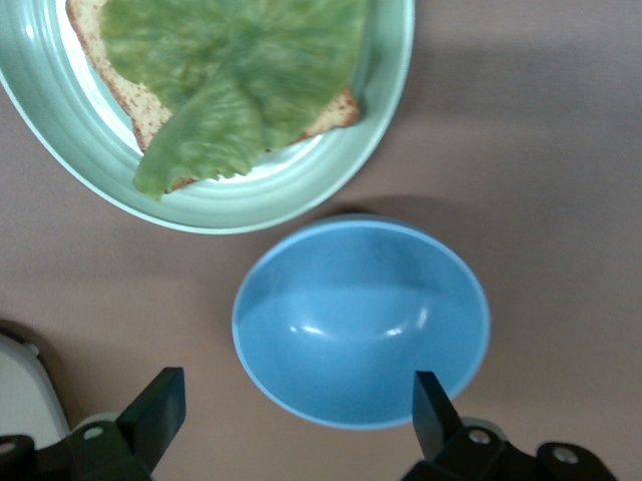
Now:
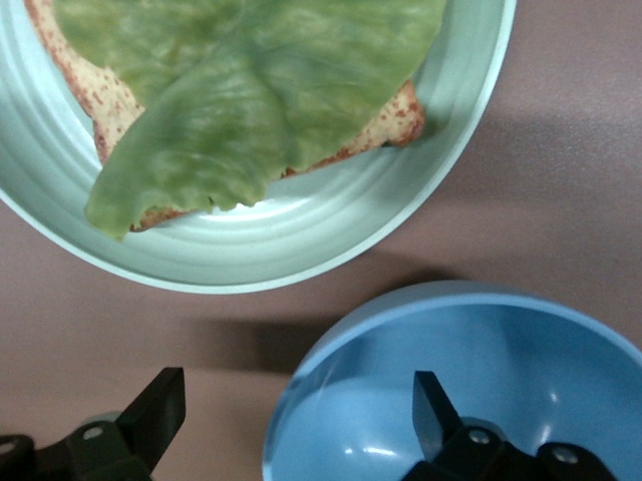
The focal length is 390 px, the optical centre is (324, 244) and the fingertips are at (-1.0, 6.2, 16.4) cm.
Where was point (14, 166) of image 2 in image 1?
[76, 150]
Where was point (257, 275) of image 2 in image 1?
[251, 219]
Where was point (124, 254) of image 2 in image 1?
[160, 209]
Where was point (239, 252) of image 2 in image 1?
[238, 204]
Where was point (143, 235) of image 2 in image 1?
[172, 196]
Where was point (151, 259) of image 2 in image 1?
[179, 212]
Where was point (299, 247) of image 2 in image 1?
[280, 199]
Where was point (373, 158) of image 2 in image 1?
[329, 134]
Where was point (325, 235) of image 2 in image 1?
[297, 190]
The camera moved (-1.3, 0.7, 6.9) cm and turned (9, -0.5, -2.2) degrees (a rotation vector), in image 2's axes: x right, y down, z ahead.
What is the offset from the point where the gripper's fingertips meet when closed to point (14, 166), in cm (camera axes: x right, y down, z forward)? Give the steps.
In image 1: (76, 150)
Lens distortion: small
With the camera's turn undone = (76, 150) rotated by (-9, 0.5, 2.2) degrees = (90, 204)
Shift in x = 90 - 14 = 76 px
Pixels from centre = 90 - 324 = -234 px
Depth = (focal length * move right - pixels from centre * move ahead) / shift = (390 * (-1.3) - (-234) * 6.9) / 76 = (-507 - (-1614.6)) / 76 = 1107.6 / 76 = 14.6 cm
Right of the camera ≈ -11.8 cm
Down from the camera ≈ -2.9 cm
From the fingertips = (right, down, depth) - fingertips = (-11.8, -2.9, 14.6) - (-1.0, 6.2, 16.4) = (-10.8, -9.1, -1.8) cm
If I closed now, would that point be between the fingertips? no
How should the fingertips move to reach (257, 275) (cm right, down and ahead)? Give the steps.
In image 1: (251, 219)
Lens distortion: small
With the camera's turn undone = (251, 219) rotated by (-9, 0.5, 2.2) degrees = (254, 278)
Shift in x = 254 - 257 = -3 px, too small to triangulate
Depth ≈ 14.8 cm
Right of the camera = (x - centre x) * depth / focal length = (257 - 324) * 14.8 / 390 = -2.5 cm
Down from the camera = (y - centre y) * depth / focal length = (275 - 244) * 14.8 / 390 = 1.2 cm
From the fingertips = (right, down, depth) - fingertips = (-2.5, 1.2, 14.8) - (-1.0, 6.2, 16.4) = (-1.5, -5.0, -1.6) cm
If I closed now, would that point be between the fingertips? no
